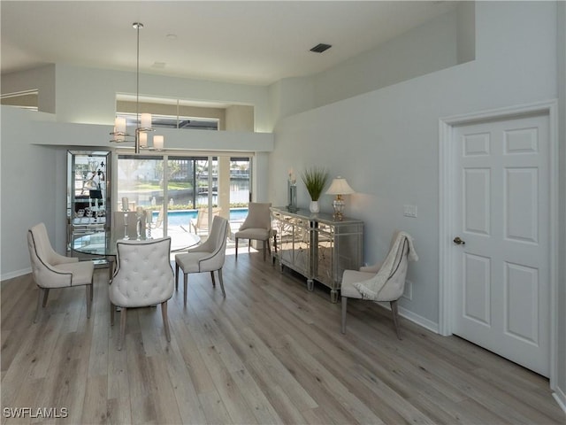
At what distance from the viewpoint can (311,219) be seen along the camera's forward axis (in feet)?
16.1

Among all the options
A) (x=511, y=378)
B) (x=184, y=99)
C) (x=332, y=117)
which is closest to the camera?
(x=511, y=378)

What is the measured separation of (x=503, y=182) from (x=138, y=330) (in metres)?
3.62

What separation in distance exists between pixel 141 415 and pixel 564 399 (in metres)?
2.74

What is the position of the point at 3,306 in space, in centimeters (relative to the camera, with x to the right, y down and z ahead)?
(-322, 108, 421)

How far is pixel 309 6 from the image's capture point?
154 inches

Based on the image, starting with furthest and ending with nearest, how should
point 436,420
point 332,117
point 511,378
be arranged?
point 332,117, point 511,378, point 436,420

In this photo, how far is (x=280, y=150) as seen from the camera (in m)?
7.07

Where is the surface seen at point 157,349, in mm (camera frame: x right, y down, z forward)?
(-1110, 1212, 3240)

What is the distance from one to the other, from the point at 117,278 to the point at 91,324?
86 cm

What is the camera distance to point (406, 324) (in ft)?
12.5

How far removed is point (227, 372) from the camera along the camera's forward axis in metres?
2.86

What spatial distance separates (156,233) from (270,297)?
1.77 meters

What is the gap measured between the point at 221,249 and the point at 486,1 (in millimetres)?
3649

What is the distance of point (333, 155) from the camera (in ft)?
17.5

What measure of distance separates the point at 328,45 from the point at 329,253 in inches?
115

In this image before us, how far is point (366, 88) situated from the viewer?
5.54 meters

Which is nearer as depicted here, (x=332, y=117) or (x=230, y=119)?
(x=332, y=117)

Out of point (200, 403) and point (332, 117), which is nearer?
point (200, 403)

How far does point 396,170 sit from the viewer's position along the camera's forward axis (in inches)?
160

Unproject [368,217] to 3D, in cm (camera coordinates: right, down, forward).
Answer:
(108, 6, 461)

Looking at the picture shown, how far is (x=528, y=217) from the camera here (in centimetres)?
284

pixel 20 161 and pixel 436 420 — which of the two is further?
pixel 20 161
